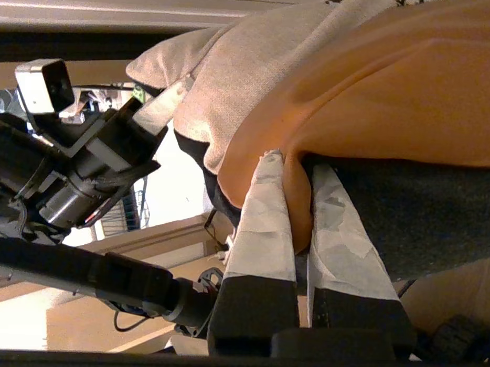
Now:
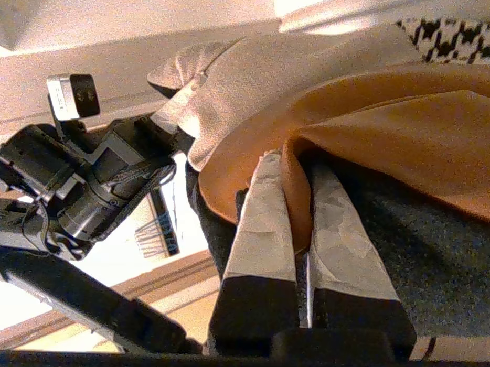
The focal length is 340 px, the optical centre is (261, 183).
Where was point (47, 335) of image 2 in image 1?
[17, 286]
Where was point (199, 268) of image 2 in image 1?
[179, 236]
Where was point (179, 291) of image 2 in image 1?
[158, 257]
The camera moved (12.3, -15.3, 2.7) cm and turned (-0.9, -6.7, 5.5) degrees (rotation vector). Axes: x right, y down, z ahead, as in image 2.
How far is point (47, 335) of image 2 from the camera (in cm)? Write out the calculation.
In image 1: (17, 286)
Lens distortion: small
Without the rotation = (17, 286) rotated by (0.9, 6.7, -5.5) degrees = (83, 293)
Disparity in y = 293 − 335 = -42 px
Pixels from centre = 293 − 183 = 110 px
Depth = (focal length × move down − pixels from centre × move ahead) ÷ disparity = (340 × (-15.3) − 110 × 2.7) ÷ (-42) = (-5202 − 297) ÷ (-42) = -5499 ÷ (-42) = 130.9 cm
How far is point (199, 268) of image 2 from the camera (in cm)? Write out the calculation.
In image 1: (179, 236)
Lens distortion: small
Without the rotation = (179, 236) rotated by (0.9, 6.7, -5.5) degrees = (225, 235)
Disparity in y = 235 − 268 = -33 px
Pixels from centre = 235 − 183 = 52 px
Depth = (focal length × move down − pixels from centre × move ahead) ÷ disparity = (340 × (-15.3) − 52 × 2.7) ÷ (-33) = (-5202 − 140.4) ÷ (-33) = -5342.4 ÷ (-33) = 161.9 cm
